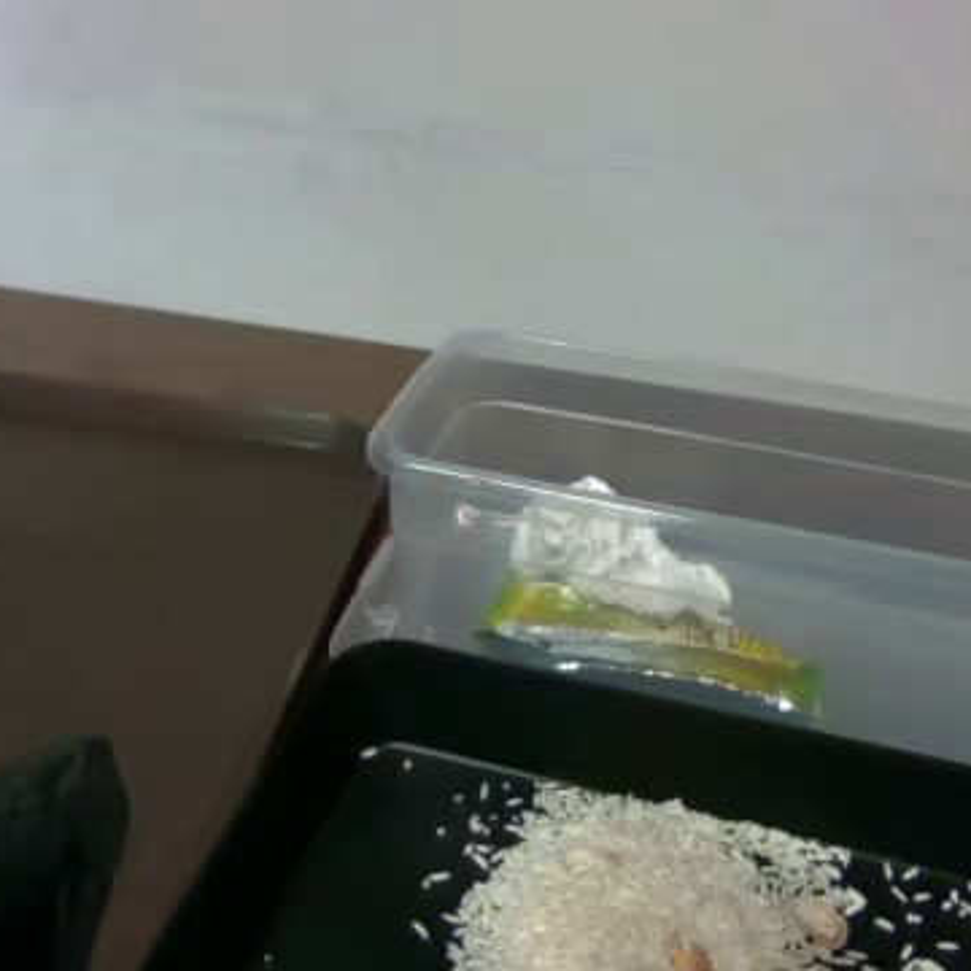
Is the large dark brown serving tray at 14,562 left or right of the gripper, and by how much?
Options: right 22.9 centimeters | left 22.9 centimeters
left 22.9 centimeters
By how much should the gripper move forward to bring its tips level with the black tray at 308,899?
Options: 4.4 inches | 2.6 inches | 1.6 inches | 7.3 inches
4.4 inches
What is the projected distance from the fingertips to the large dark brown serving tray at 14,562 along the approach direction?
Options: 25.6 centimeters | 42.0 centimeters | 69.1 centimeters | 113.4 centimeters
25.6 centimeters
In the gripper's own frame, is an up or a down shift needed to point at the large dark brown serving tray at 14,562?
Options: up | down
down
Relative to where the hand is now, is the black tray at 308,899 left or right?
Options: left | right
left
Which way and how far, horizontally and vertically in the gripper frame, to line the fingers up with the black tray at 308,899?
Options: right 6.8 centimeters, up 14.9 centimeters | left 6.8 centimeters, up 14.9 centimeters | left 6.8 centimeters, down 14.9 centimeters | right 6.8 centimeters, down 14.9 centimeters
left 6.8 centimeters, down 14.9 centimeters
